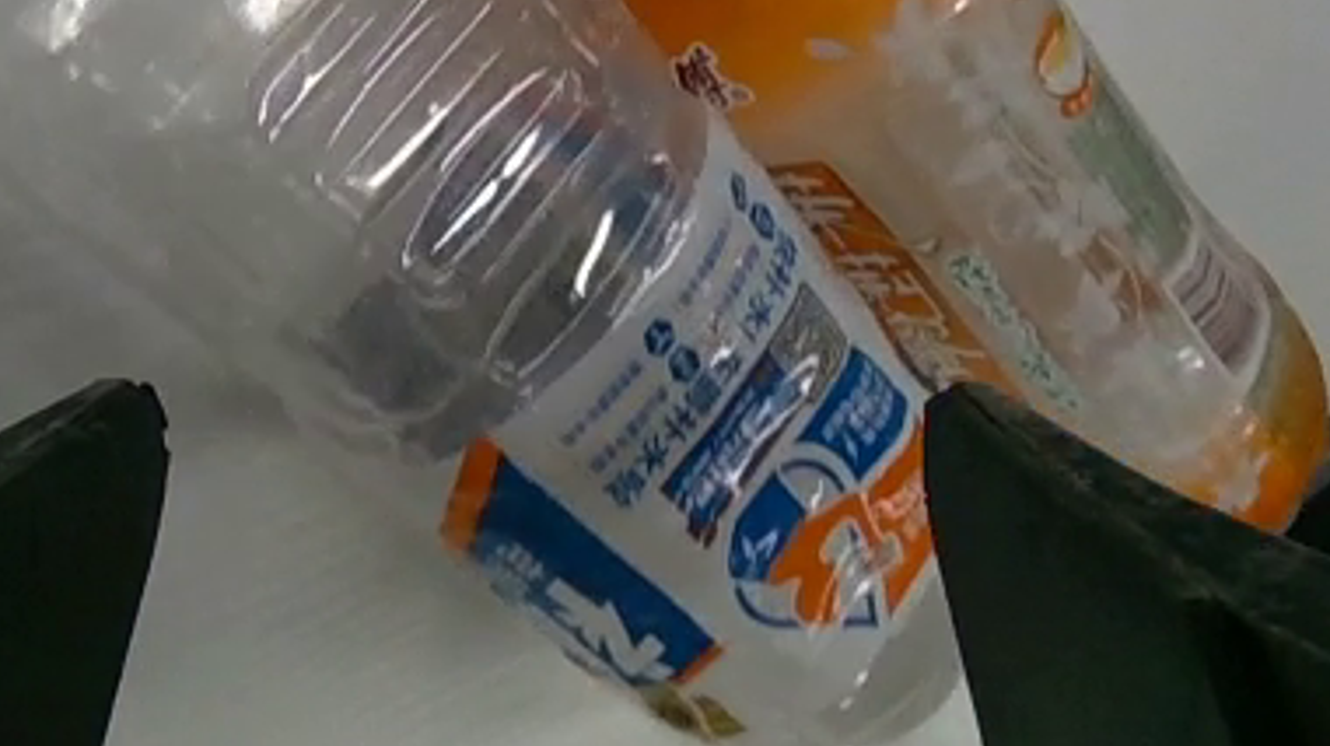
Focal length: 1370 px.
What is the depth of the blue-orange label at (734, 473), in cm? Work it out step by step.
Actual size: about 6.1 cm
Endpoints: (584, 667), (863, 307)
Apparent size = sqrt((863 - 584)^2 + (667 - 307)^2) = 455 px
Distance = focal length * actual size / apparent size = 1370 * 6.1 / 455 = 18.4 cm
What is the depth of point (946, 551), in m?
0.14
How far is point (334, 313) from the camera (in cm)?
16.3
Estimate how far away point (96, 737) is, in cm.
13.2
